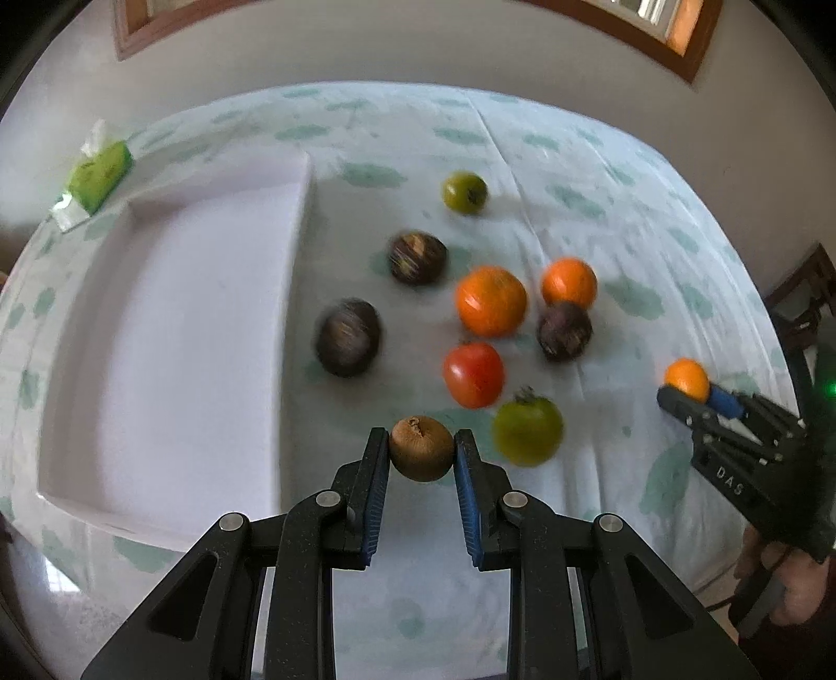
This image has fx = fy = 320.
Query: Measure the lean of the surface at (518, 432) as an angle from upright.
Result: 55°
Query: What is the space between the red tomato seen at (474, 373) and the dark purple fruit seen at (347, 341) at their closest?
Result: 3.3 centimetres
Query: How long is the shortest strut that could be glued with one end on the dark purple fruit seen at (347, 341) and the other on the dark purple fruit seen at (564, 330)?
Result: 9.3 centimetres
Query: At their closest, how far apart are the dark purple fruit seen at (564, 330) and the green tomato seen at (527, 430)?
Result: 4.0 centimetres
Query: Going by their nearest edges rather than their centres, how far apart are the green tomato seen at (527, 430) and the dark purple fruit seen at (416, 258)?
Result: 8.9 centimetres
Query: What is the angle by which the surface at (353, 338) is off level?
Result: 30°
